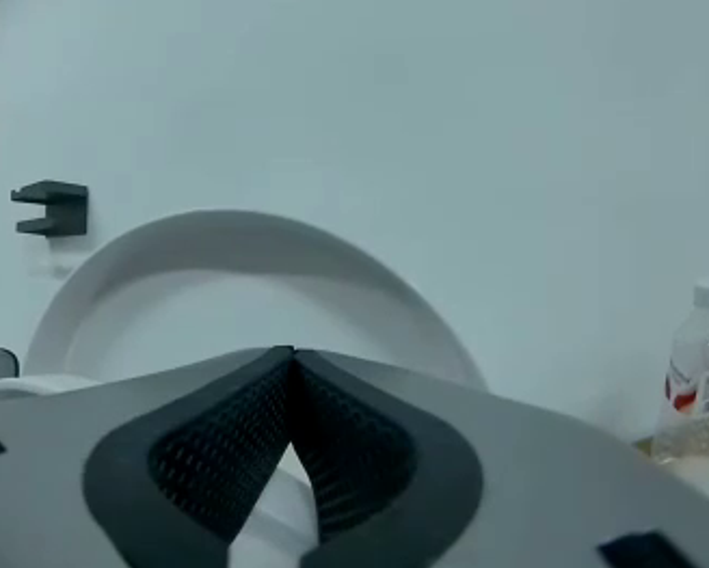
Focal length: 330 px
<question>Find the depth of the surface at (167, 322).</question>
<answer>Close to 0.208 meters.</answer>
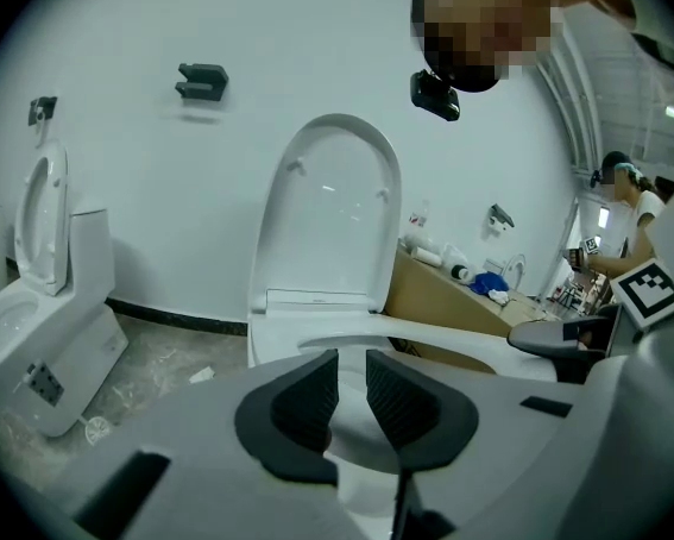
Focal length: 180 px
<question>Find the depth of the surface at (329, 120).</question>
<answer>Close to 0.370 meters.</answer>
